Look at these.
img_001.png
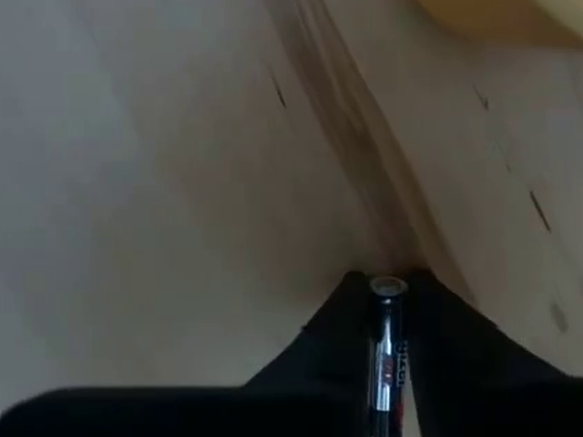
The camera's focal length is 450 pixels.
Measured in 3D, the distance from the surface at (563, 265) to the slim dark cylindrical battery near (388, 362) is 0.05 meters.
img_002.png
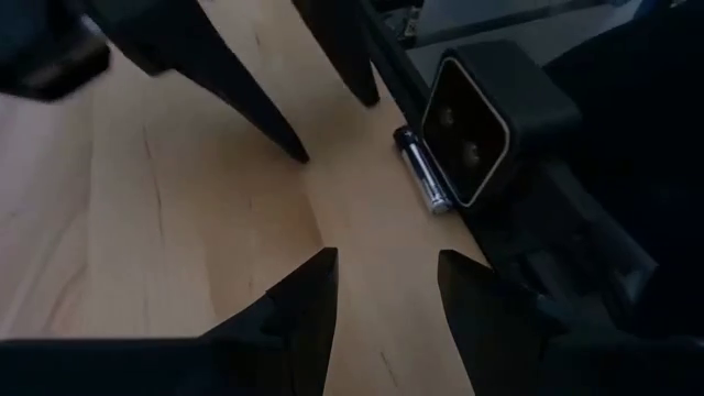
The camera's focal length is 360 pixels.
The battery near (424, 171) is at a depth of 0.15 meters.
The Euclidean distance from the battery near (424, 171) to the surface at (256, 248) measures 0.08 meters.
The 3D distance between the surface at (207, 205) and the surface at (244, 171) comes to 0.02 meters.
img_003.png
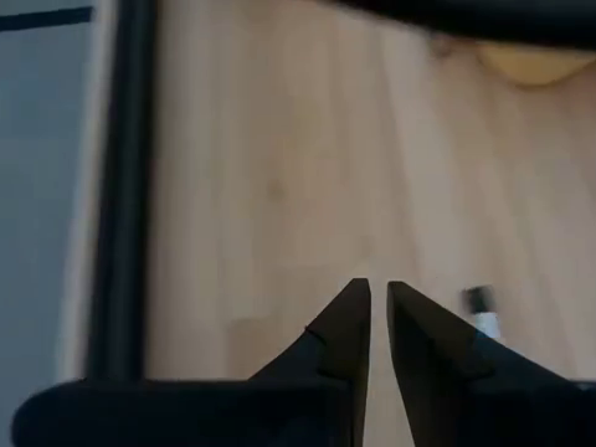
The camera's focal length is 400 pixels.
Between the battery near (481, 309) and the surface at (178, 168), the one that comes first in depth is the battery near (481, 309).
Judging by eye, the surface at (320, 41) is 0.23 meters from the camera.
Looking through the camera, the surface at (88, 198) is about 0.20 meters away.
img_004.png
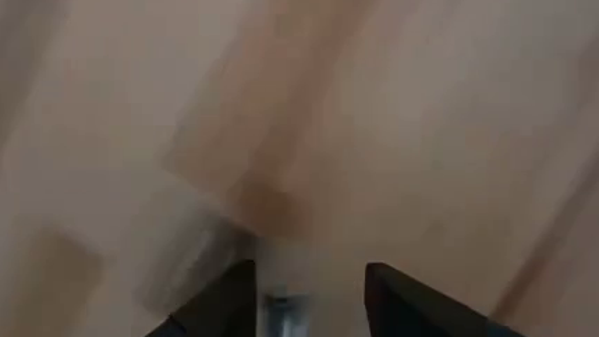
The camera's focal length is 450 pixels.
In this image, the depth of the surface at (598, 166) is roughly 0.11 meters.
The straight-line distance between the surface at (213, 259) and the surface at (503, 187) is 0.07 meters.
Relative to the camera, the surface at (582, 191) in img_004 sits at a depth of 0.11 meters.
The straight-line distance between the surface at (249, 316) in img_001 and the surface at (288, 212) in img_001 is 0.03 meters.
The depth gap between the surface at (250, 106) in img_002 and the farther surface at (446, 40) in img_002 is 0.06 meters.
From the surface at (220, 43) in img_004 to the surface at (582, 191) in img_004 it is 0.09 meters.
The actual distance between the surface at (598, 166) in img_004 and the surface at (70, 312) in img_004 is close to 0.14 meters.
